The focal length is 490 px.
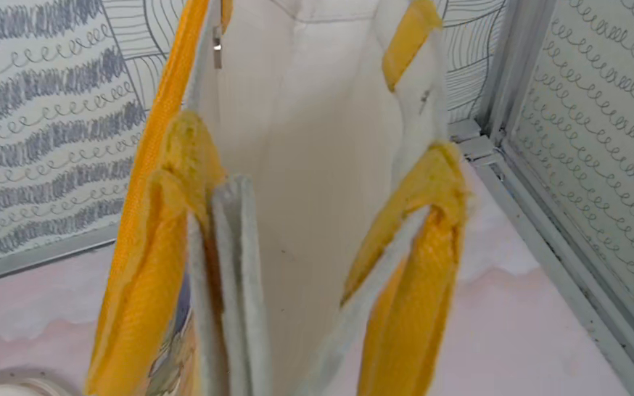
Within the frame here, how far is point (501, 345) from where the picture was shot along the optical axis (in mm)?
442

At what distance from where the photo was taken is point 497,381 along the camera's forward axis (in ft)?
1.39

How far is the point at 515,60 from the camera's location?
0.55 metres

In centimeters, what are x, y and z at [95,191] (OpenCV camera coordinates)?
(-24.2, -0.6, 50.3)

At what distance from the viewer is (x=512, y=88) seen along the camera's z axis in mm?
576

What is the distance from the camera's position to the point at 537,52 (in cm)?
54.2

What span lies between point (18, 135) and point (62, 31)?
113 millimetres

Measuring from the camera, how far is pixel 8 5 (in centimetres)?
34.8

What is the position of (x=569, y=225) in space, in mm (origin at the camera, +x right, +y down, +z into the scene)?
(265, 28, 564)

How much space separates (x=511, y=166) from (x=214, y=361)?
59.4 centimetres

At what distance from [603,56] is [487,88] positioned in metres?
0.14

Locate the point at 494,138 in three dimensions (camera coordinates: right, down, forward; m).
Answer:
(0.206, -0.066, 0.615)

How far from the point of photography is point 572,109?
521 millimetres

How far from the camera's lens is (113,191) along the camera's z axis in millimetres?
511

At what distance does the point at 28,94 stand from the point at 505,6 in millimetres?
469

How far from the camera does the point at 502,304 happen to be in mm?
465

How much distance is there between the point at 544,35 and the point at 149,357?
1.765 feet

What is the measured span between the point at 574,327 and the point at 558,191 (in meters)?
0.17
